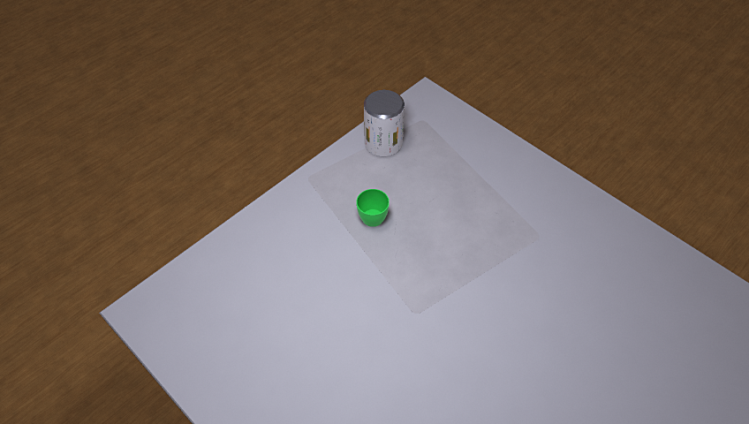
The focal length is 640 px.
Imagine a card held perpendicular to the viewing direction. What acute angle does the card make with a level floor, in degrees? 36 deg
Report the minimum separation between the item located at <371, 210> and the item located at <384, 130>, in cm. 11.5 cm
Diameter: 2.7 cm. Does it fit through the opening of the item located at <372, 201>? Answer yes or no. yes
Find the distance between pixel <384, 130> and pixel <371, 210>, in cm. 14.9 cm
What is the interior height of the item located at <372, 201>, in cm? 4.6 cm
